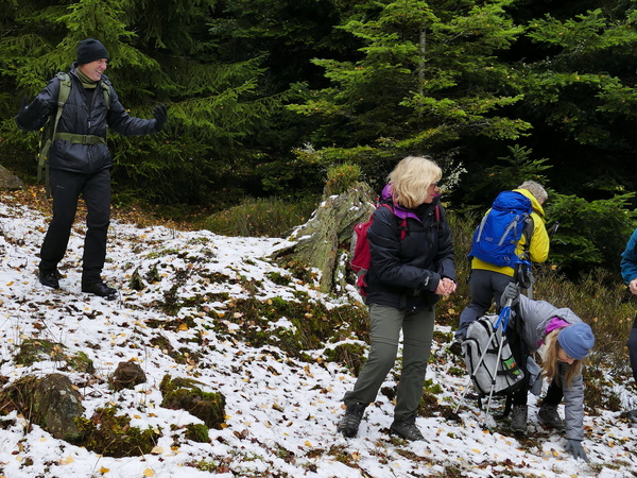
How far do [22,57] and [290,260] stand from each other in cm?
688

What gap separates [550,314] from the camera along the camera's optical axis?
4.67 meters

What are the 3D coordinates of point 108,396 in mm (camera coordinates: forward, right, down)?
(3837, -1428, 1073)

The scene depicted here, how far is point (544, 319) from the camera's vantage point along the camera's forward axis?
468 centimetres

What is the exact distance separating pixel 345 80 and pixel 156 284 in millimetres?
5162

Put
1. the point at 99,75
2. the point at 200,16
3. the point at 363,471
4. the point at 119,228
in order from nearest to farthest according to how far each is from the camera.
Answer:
the point at 363,471
the point at 99,75
the point at 119,228
the point at 200,16

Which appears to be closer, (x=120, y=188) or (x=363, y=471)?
(x=363, y=471)

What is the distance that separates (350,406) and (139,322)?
2.21 metres

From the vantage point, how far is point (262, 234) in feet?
32.0

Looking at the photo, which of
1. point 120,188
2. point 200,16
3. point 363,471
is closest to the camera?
point 363,471

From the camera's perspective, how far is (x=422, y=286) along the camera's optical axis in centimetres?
397

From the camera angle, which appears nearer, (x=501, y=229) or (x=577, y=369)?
(x=577, y=369)

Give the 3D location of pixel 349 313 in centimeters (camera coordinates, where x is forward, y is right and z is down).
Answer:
(648, 36, 86)

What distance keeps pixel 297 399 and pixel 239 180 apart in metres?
8.81

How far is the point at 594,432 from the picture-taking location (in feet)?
17.3

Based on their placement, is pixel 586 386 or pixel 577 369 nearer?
pixel 577 369

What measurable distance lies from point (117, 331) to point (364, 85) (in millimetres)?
6246

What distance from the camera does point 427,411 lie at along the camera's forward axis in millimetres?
5219

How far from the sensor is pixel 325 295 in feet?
21.7

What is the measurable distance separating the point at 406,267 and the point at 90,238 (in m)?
3.29

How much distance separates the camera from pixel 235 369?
16.3ft

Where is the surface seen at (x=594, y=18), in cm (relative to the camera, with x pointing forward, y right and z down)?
(944, 458, -367)

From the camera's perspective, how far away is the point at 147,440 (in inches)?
139
